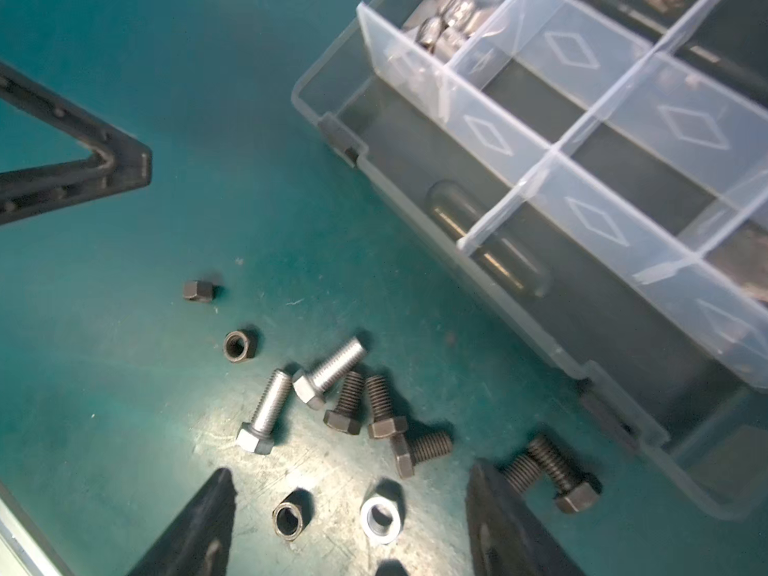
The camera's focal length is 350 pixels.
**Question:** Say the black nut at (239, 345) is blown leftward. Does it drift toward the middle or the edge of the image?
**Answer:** the edge

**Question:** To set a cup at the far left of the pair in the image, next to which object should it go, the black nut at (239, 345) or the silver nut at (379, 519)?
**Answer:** the black nut

